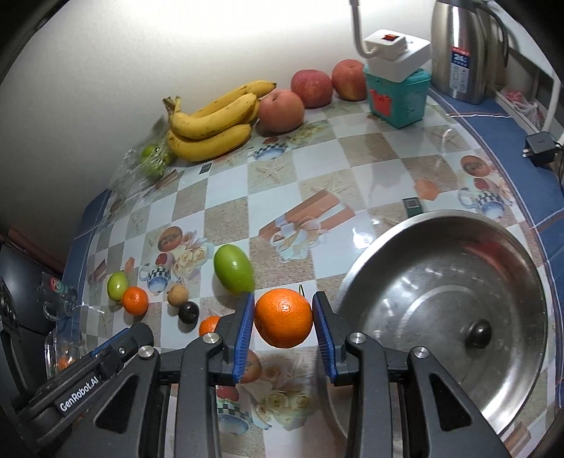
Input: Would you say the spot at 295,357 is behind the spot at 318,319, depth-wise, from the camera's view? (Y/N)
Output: Y.
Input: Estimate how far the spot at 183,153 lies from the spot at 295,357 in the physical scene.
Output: 14.2 inches.
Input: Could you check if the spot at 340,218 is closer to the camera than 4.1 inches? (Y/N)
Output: N.
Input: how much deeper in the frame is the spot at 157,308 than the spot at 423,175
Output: 1.6 inches.
